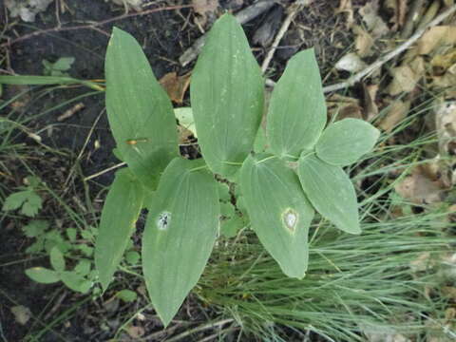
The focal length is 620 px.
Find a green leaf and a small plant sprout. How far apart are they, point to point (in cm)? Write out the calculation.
Green leaf: pixel (180, 234), depth ≈ 34.6 cm
Small plant sprout: pixel (229, 154), depth ≈ 36.8 cm
Difference across the image ≈ 5.3 cm
Depth difference = 36.8 − 34.6 = 2.2 cm
Distance = √(difference across the image² + depth difference²) = √(5.3² + 2.2²) = 5.7 cm
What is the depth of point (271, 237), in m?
0.360
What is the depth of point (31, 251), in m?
0.481
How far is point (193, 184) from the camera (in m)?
0.359
